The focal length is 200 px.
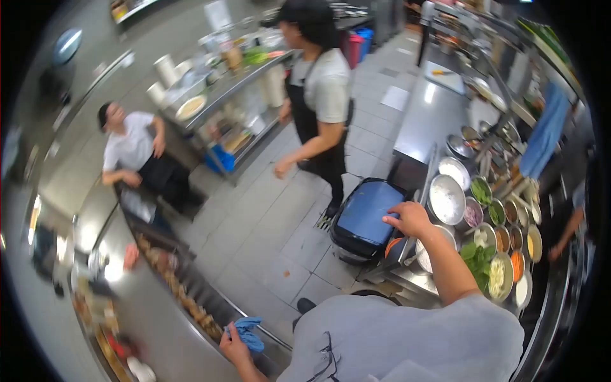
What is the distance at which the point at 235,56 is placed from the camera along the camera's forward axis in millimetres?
1473

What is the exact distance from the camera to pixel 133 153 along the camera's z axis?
105.1cm

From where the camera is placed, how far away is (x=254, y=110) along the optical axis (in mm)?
1864

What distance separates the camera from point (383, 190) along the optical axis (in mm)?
959

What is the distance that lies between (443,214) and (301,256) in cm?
113.4

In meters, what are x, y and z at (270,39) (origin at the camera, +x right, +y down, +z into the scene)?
(-0.315, -1.566, 1.526)

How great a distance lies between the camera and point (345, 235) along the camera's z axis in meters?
0.929

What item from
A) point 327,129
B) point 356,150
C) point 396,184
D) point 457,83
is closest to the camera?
point 327,129

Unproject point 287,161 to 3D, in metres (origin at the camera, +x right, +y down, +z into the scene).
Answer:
(-0.063, -0.145, 0.880)

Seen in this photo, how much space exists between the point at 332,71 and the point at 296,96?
242 mm

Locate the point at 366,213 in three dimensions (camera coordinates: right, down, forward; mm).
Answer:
(313, 95, 911)

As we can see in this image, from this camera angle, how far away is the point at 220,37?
4.671 feet

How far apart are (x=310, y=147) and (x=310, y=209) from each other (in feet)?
3.073

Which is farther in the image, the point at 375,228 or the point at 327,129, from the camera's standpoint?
the point at 375,228

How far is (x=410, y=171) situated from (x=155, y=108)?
77.44 inches

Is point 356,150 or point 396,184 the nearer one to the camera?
point 396,184

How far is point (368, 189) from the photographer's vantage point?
1.012 metres

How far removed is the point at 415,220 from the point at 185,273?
151.1 cm

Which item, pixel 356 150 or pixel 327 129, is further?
pixel 356 150

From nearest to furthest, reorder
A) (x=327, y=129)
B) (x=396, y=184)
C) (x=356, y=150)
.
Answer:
(x=327, y=129), (x=396, y=184), (x=356, y=150)

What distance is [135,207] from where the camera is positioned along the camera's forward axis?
1.058 meters

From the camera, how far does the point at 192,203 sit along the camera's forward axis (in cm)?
177.3

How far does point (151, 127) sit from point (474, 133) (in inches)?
88.83
